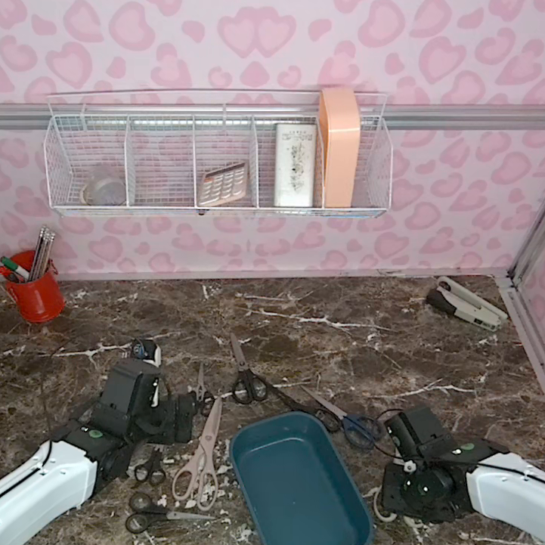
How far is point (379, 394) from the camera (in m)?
1.04
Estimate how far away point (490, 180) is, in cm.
110.2
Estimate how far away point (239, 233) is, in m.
1.19
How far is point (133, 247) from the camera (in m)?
1.22
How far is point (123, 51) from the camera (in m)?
0.92
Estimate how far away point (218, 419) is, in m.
1.00
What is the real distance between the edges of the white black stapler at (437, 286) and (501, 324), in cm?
14.3
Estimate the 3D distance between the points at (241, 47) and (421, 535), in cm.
82.3
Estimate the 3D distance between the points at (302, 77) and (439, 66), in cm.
22.4
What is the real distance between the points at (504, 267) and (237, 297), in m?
0.60
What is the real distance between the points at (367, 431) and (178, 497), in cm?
34.4
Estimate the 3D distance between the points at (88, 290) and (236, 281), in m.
0.32
